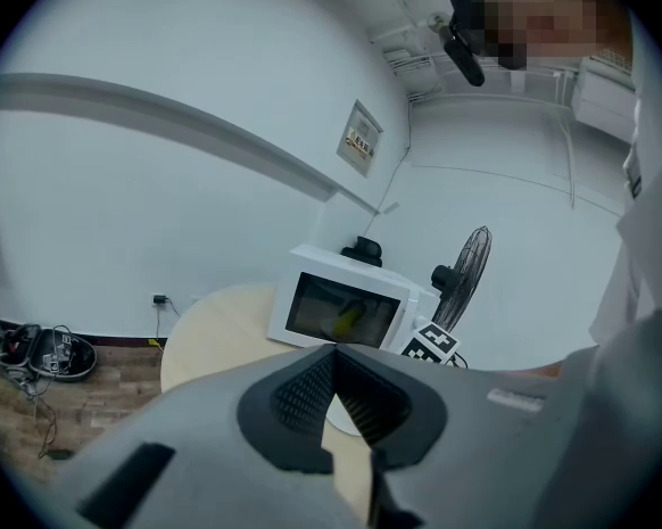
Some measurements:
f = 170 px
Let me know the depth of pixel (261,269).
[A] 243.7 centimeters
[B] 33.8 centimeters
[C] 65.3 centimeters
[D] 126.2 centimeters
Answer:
[D]
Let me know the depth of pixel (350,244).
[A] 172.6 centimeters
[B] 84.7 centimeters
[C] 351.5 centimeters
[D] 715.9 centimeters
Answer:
[A]
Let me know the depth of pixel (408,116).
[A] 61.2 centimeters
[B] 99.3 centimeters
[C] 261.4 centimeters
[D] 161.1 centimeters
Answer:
[D]
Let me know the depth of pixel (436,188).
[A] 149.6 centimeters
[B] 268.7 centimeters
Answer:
[A]
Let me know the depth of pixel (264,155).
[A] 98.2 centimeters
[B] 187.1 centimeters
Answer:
[A]
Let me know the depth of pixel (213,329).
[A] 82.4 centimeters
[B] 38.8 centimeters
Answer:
[B]
